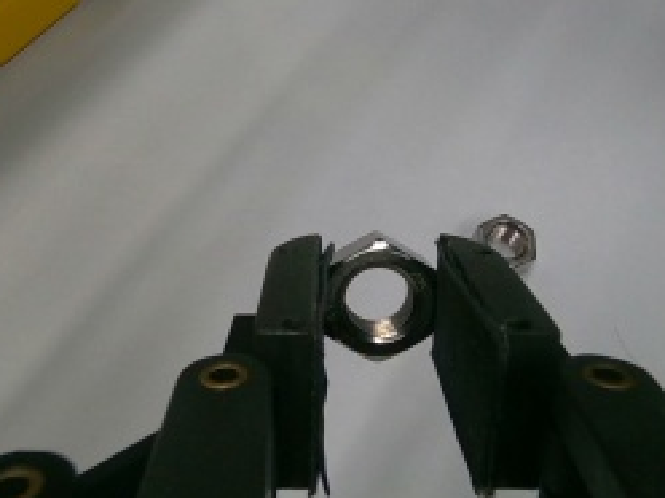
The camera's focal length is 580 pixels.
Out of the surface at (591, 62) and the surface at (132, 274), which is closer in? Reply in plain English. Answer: From the camera's viewpoint, the closer of the surface at (591, 62) and the surface at (132, 274) is the surface at (132, 274).
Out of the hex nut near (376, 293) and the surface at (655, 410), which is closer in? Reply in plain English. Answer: From the camera's viewpoint, the closer of the hex nut near (376, 293) and the surface at (655, 410) is the surface at (655, 410).
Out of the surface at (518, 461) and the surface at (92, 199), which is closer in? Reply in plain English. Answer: From the camera's viewpoint, the closer of the surface at (518, 461) and the surface at (92, 199) is the surface at (518, 461).
